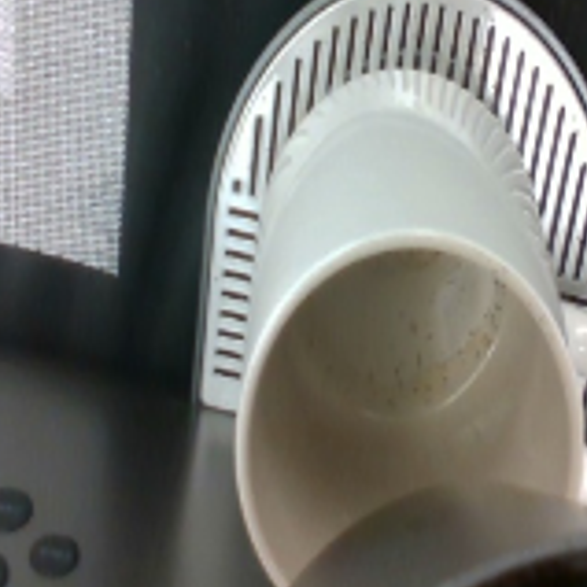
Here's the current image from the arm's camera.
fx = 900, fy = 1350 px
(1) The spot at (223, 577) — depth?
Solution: 0.295 meters
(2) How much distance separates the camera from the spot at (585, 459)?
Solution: 0.255 meters
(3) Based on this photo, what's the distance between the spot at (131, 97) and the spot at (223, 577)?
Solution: 0.124 meters
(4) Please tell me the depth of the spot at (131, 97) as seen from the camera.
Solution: 0.339 meters
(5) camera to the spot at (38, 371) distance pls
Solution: 0.354 meters
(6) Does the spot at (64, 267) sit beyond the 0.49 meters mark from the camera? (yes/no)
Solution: no
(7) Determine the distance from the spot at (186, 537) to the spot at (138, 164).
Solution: 0.098 meters
